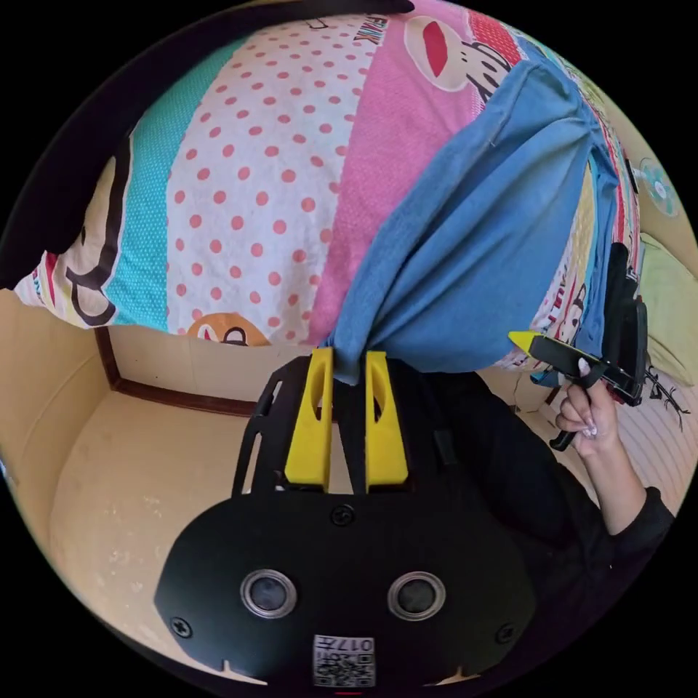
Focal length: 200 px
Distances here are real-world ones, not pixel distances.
d(point x=291, y=470, point x=343, y=263): 12.9 cm.
depth gap point x=320, y=289 vs point x=379, y=440: 7.1 cm.
point x=315, y=313 / point x=342, y=243 distance: 5.4 cm.
point x=379, y=440 to point x=320, y=289 dist: 11.3 cm.
point x=315, y=313 distance from viewpoint: 15.3 cm.
point x=291, y=470 depth estimate: 6.3 cm.
